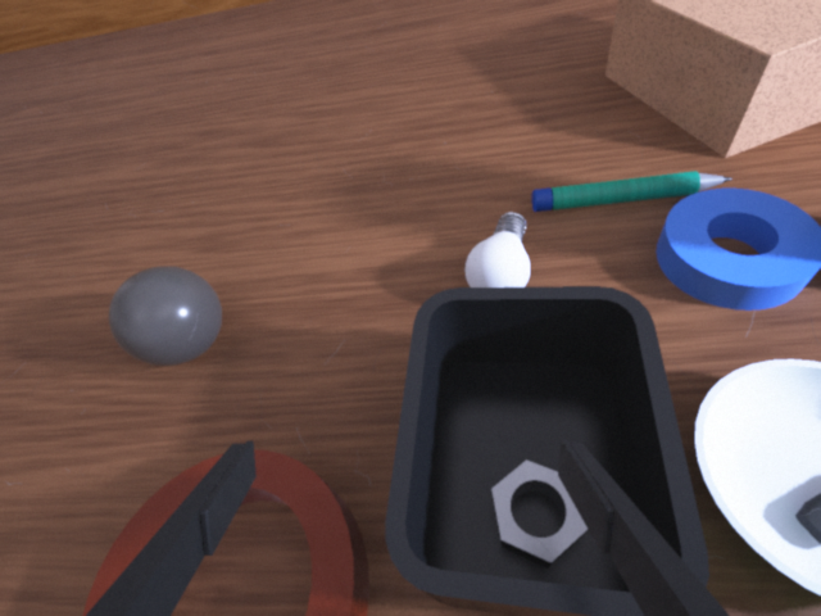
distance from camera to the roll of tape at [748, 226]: 25 cm.
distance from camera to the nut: 18 cm.
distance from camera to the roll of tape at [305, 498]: 19 cm.
